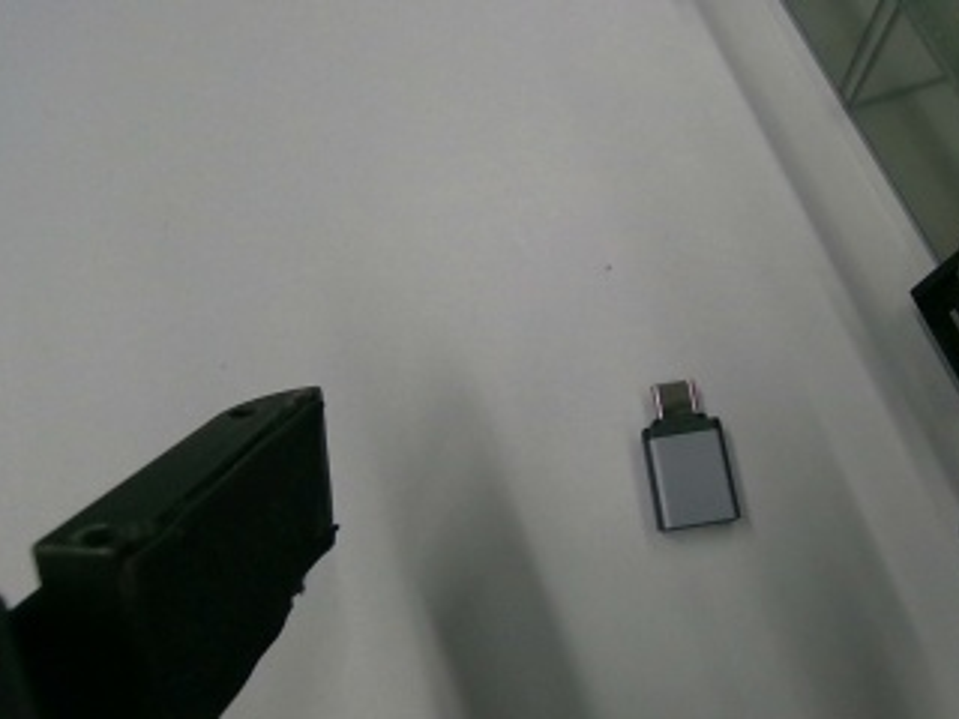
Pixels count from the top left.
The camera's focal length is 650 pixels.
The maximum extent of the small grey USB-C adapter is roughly 1.0 inches.
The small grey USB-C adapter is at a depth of 4.6 inches.
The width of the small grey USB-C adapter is 0.5 inches.
